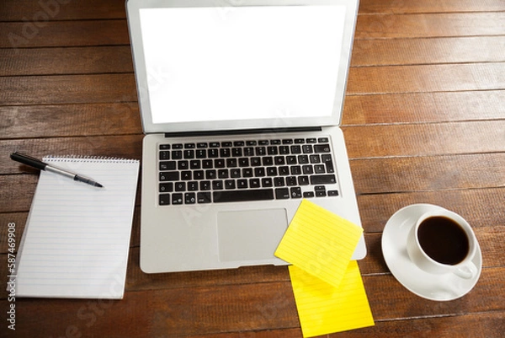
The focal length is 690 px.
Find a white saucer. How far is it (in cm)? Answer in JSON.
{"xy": [413, 271], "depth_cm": 97.2}
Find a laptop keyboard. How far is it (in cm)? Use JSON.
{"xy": [246, 171], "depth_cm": 102.7}
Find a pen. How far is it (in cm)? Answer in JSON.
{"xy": [52, 169], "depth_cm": 102.5}
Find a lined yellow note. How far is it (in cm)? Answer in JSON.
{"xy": [319, 243], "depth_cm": 99.3}
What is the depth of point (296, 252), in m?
0.980
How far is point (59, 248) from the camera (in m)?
0.969
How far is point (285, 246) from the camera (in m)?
0.982
